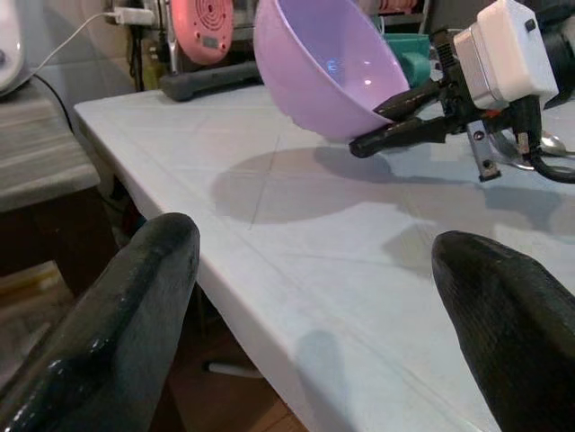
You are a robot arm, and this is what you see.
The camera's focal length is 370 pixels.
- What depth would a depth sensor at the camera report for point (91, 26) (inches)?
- About 33.8 inches.
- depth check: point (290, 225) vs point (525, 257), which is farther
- Point (290, 225).
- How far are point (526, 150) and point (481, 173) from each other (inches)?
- About 1.5 inches.
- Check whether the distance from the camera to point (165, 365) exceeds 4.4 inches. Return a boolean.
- False
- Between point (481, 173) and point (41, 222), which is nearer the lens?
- Point (481, 173).
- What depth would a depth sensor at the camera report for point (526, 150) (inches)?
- About 7.7 inches.
